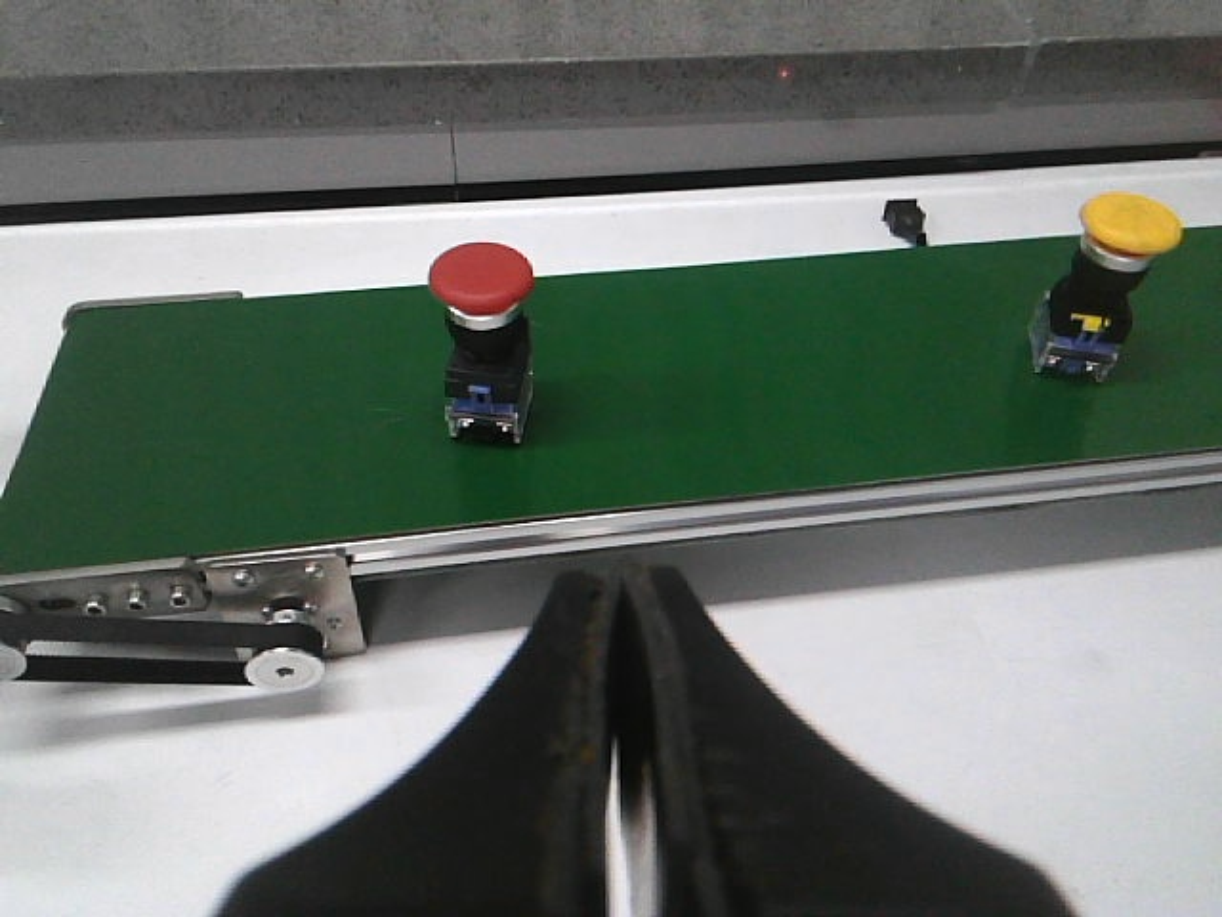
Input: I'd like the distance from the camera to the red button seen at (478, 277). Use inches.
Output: roughly 13.1 in
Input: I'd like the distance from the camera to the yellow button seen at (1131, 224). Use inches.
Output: roughly 14.4 in
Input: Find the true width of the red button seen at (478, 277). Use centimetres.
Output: roughly 3.6 cm
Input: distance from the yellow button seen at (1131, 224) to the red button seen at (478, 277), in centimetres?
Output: roughly 25.1 cm
